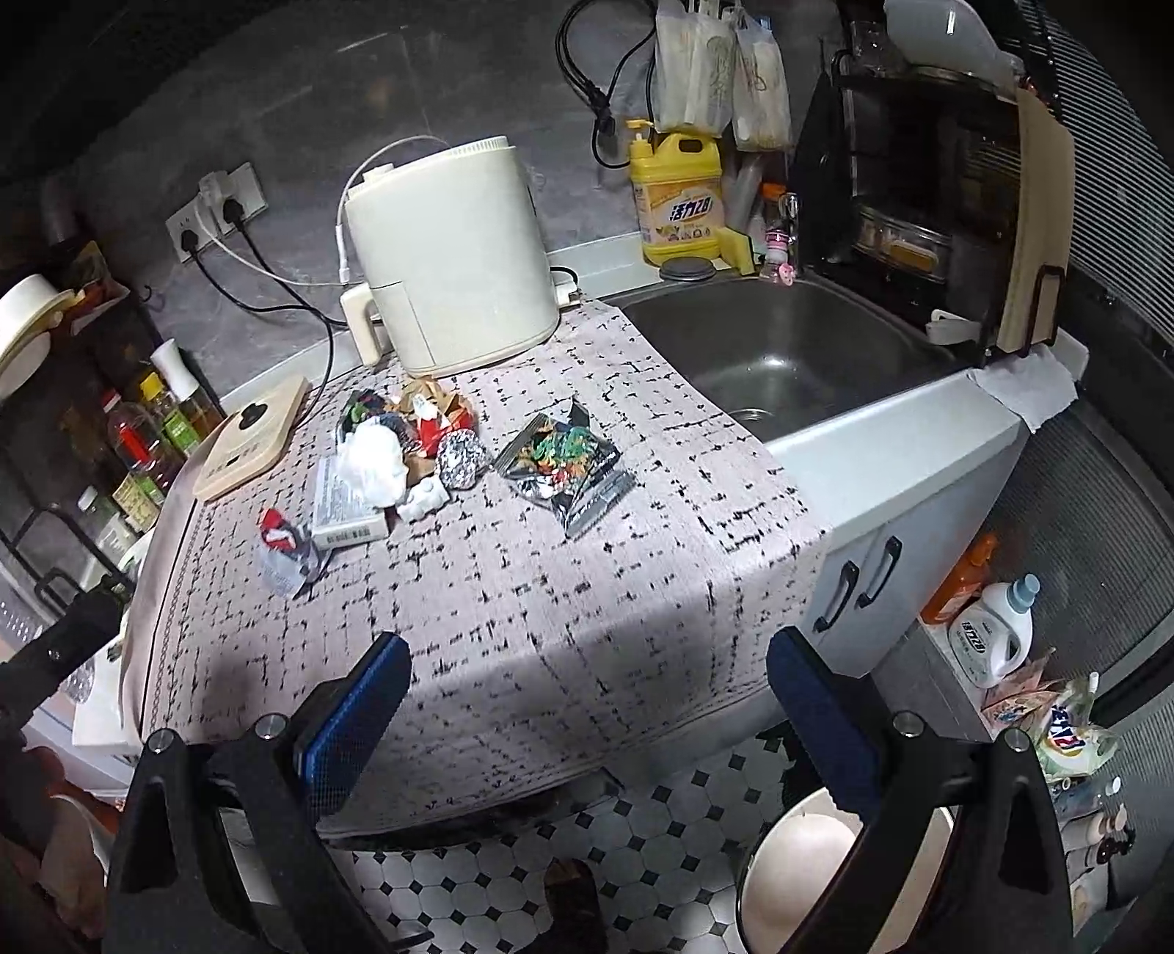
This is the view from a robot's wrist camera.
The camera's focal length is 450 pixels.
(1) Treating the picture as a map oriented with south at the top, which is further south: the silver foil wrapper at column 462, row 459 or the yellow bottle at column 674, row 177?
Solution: The yellow bottle
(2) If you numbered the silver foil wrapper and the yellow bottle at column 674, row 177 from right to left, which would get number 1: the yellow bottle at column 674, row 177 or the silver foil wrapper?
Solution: The yellow bottle
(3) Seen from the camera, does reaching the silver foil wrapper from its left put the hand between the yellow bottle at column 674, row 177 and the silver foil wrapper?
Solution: No
